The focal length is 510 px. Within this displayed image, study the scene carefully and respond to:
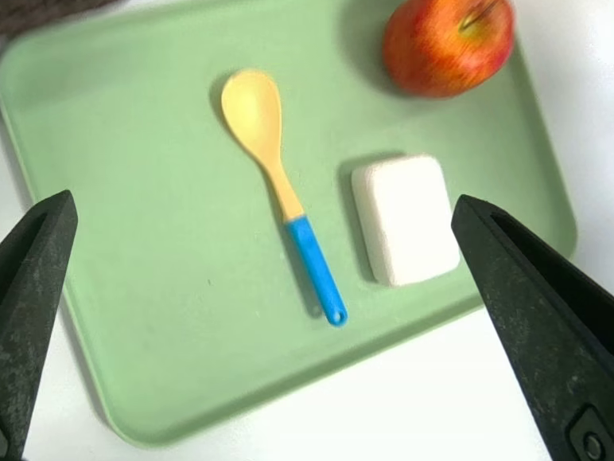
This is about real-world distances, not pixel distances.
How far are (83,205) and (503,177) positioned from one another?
319 millimetres

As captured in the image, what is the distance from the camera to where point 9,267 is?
0.09 m

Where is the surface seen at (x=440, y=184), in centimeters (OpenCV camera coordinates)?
(9.1, -3.2, 37.6)

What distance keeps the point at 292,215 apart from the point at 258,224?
0.02 m

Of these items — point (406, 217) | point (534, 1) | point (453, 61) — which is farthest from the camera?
point (534, 1)

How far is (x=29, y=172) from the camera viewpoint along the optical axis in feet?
0.97

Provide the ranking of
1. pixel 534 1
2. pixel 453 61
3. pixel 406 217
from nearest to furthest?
pixel 453 61 → pixel 406 217 → pixel 534 1

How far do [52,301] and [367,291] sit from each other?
0.980ft

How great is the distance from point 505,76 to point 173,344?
0.33 metres

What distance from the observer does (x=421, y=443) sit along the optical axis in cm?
39.1

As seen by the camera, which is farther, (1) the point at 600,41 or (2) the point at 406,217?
(1) the point at 600,41

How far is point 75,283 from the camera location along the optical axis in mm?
303

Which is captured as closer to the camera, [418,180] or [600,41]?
[418,180]

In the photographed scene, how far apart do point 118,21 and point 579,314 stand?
31.6 centimetres

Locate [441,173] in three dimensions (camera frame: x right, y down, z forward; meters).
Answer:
(0.092, -0.040, 0.379)

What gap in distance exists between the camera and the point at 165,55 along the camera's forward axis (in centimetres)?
33.2

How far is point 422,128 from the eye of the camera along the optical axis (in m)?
0.41

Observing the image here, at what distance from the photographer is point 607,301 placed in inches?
3.74

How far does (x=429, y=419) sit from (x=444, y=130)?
0.22m

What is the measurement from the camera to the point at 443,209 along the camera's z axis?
14.81 inches

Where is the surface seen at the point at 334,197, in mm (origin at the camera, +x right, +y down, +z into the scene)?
(18, -23, 374)

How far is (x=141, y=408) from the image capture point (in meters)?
0.31
